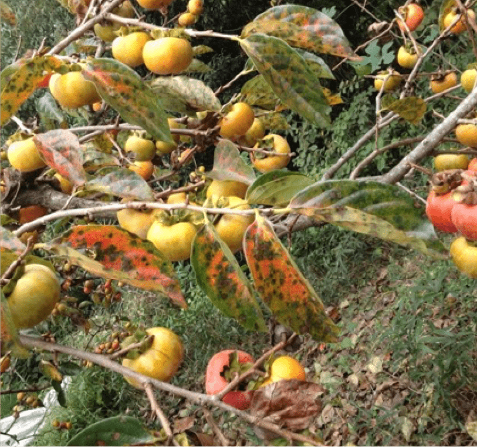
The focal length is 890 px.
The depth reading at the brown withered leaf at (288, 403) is 837 millimeters.
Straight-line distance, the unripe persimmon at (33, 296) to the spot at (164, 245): 156 millimeters.
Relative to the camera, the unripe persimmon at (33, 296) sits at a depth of 855 millimeters.
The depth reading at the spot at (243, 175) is 1011 millimeters.
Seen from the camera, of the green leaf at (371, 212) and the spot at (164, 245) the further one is the spot at (164, 245).
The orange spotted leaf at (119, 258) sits 872 millimeters from the camera.
